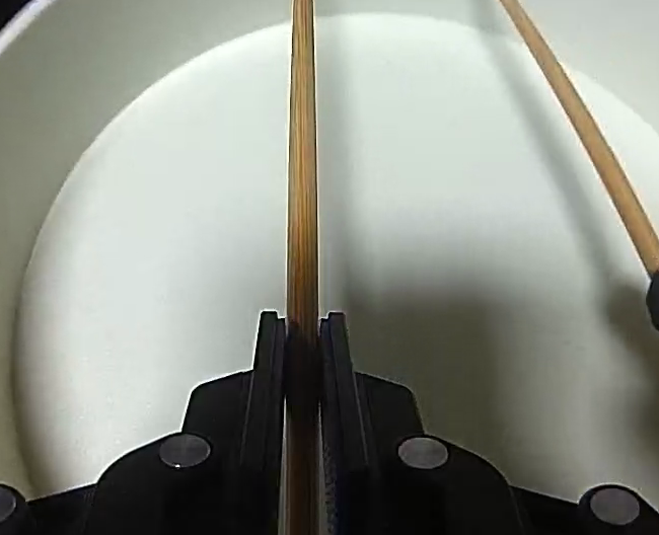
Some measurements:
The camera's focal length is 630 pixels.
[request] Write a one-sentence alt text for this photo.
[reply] A black gripper holds a thin wooden stick above a round white surface, with a second wooden stick at the right.
[request] What's the additional depth of pixel (41, 107) compared with pixel (393, 453)? Roughly is fine.
[reply] The depth of pixel (41, 107) exceeds that of pixel (393, 453) by 8 cm.
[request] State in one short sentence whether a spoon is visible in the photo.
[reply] No, there is no spoon in view.
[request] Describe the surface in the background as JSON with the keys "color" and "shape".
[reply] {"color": "white", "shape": "round"}
[request] Quick one: depth of the single bamboo chopstick seen at (301, 125)? Roughly is fine.
[reply] Looking through the camera, the single bamboo chopstick seen at (301, 125) is about 16 cm away.
[request] Tell which is farther away: pixel (44, 477) or pixel (497, 244).
[reply] Between pixel (44, 477) and pixel (497, 244), the object deeper in the scene is pixel (497, 244).
